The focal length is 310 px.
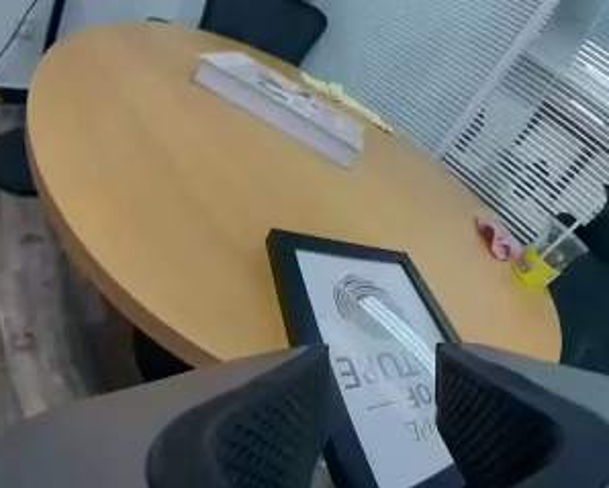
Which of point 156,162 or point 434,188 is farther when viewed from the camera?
point 434,188

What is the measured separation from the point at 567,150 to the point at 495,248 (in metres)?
0.61

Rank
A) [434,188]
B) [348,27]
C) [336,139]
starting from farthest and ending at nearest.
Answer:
1. [348,27]
2. [434,188]
3. [336,139]

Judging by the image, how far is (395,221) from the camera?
396 mm

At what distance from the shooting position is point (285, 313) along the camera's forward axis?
0.20m

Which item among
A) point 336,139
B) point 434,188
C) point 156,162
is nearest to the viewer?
point 156,162

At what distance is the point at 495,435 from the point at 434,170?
82.6 centimetres

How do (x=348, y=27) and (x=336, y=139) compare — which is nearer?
(x=336, y=139)

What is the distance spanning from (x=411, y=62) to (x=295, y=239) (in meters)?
1.08

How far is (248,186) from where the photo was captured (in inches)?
11.53

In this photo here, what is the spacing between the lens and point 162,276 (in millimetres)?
184

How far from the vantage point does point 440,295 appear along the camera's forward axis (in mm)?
311

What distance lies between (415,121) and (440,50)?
0.952ft

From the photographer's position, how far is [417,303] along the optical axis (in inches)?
10.47

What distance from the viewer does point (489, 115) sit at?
86.6 cm

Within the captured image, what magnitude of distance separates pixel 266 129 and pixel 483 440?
41.7 centimetres

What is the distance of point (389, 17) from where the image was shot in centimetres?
100.5

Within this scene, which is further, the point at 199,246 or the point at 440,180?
the point at 440,180

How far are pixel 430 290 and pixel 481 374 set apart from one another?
232 millimetres

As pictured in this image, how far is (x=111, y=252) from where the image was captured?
17.7cm

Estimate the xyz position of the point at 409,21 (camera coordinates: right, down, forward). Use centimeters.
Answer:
(37.4, -86.6, 95.4)

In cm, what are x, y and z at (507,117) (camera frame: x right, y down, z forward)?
(67.4, -42.1, 82.7)

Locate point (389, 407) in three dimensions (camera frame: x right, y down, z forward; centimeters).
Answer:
(4.7, 10.1, 17.6)
